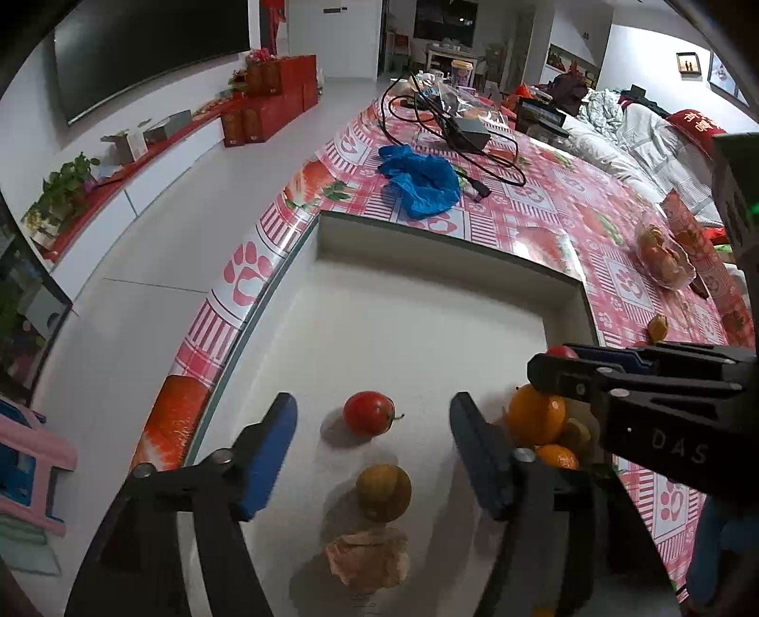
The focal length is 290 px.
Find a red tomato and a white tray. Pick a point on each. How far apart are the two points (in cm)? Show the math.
Red tomato: pixel (369, 414), depth ≈ 13.0 cm
White tray: pixel (427, 242), depth ≈ 19.6 cm
Offset across the image ≈ 10.7 cm
Depth offset = 19.6 - 13.0 = 6.6 cm
Total distance = √(offset across the image² + depth offset²) = √(10.7² + 6.6²) = 12.6 cm
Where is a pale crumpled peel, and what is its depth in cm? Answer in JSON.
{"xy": [368, 556], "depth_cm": 9.1}
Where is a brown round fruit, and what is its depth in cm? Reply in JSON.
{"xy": [383, 492], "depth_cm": 10.7}
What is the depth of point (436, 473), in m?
0.136
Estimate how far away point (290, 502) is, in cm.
12.2
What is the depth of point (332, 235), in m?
0.206
